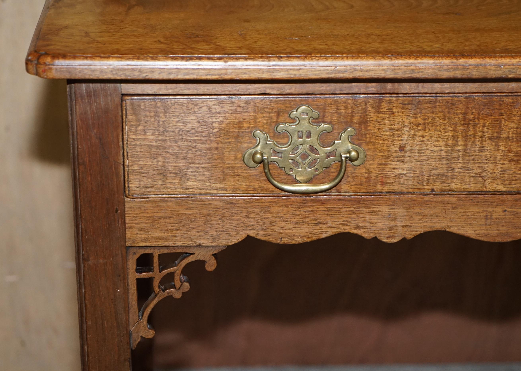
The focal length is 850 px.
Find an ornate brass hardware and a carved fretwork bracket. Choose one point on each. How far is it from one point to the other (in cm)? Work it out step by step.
Ornate brass hardware: at (303, 153), depth ≈ 79.3 cm
Carved fretwork bracket: at (156, 277), depth ≈ 84.6 cm
Difference across the image ≈ 18.8 cm
Depth difference = 84.6 - 79.3 = 5.3 cm
Straight-line distance = √(difference across the image² + depth difference²) = √(18.8² + 5.3²) = 19.5 cm
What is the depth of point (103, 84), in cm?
75.7
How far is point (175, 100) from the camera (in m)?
0.766
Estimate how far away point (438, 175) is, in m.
0.802
